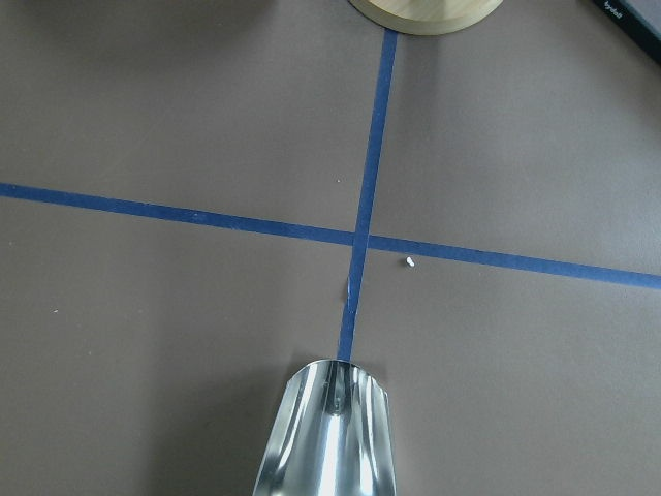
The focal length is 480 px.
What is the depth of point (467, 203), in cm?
35.3
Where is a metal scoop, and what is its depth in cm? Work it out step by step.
Position in the image: (328, 448)
Edges: (273, 427), (388, 427)
Size in pixels = 388 - 273 = 115 px
Real size ~ 8.1 cm
Depth = focal length * real size / size in pixels = 480 * 8.1 / 115 = 33.8 cm
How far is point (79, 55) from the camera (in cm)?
35.5
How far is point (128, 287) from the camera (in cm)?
35.1
